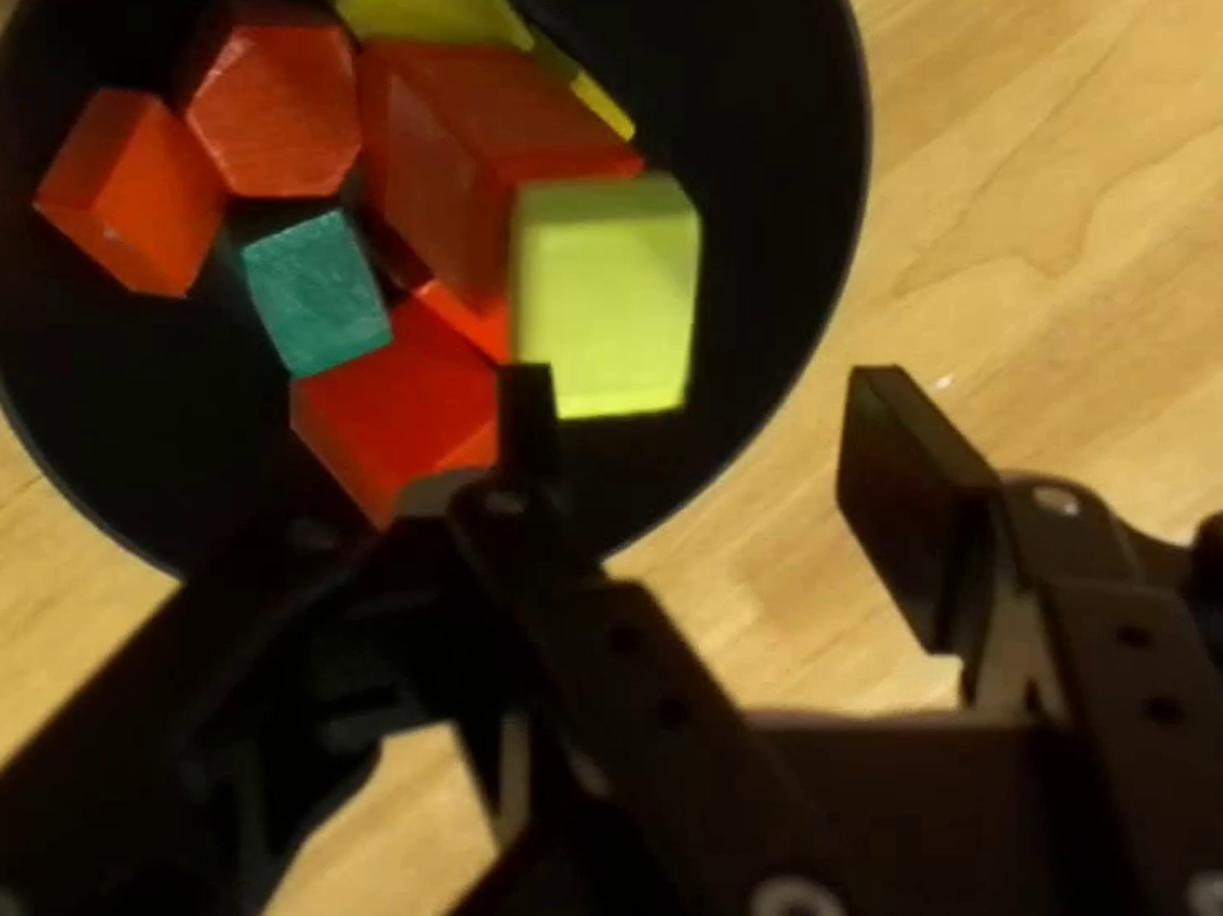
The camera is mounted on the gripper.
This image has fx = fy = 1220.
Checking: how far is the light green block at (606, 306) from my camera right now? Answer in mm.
197

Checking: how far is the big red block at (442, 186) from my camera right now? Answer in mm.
217

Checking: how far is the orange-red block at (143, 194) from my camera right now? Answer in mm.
228

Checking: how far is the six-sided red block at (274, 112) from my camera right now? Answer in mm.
240

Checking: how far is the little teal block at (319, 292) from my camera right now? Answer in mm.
250

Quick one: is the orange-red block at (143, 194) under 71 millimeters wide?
yes

